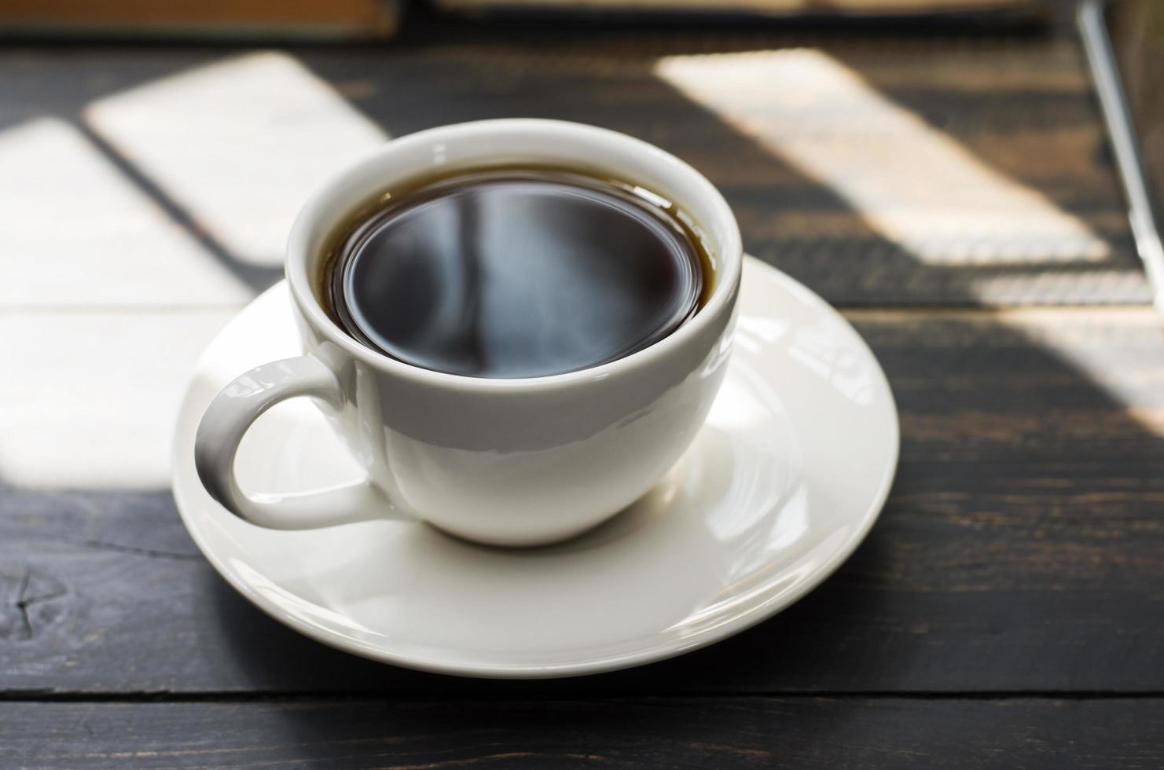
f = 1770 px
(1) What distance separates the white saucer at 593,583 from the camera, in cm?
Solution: Approximately 34.6 cm.
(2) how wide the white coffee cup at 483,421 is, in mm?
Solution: I'd put it at 81 mm.
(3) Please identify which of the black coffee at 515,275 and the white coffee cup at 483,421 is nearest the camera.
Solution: The white coffee cup sits closer.
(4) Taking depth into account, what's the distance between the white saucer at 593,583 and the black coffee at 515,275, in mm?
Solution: Roughly 76 mm.
